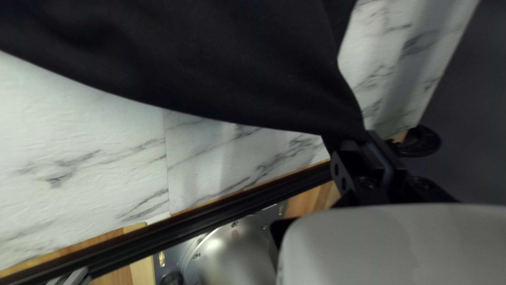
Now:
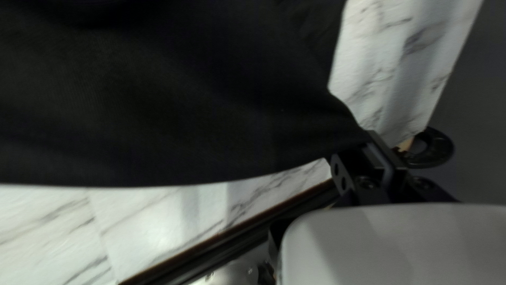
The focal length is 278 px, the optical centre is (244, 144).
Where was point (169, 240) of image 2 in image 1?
[210, 186]
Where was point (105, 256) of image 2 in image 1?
[166, 189]
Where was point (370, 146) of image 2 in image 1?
on the gripper
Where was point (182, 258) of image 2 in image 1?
[216, 204]
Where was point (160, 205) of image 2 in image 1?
[209, 154]
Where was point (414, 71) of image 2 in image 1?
[410, 70]
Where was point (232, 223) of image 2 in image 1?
[256, 182]
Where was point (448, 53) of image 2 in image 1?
[439, 58]
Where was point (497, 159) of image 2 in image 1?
[478, 154]
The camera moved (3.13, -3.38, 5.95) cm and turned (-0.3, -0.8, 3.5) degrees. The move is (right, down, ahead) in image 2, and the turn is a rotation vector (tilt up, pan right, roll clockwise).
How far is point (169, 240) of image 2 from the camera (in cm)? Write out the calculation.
Match in image 1: (210, 186)
Lens distortion: small
With the camera's turn undone = (210, 186) rotated by (0.3, 0.8, -3.5) degrees = (217, 186)
Parallax in y = 186 - 240 = -54 px
Pixels from centre = 186 - 144 = 42 px
Depth = (focal length · move down - pixels from centre · move ahead) / parallax = (278 · (-3.38) - 42 · 5.95) / (-54) = (-939.64 - 249.9) / (-54) = -1189.54 / (-54) = 22.0 cm
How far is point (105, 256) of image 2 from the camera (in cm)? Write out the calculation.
Match in image 1: (166, 189)
Lens distortion: small
With the camera's turn undone = (166, 189) rotated by (0.3, 0.8, -3.5) degrees = (173, 192)
Parallax in x = 173 - 105 = 68 px
Pixels from centre = 173 - 244 = -71 px
Depth = (focal length · move right - pixels from centre · move ahead) / parallax = (278 · 3.13 - (-71) · 5.95) / 68 = (870.14 - (-422.45)) / 68 = 1292.59 / 68 = 19.0 cm
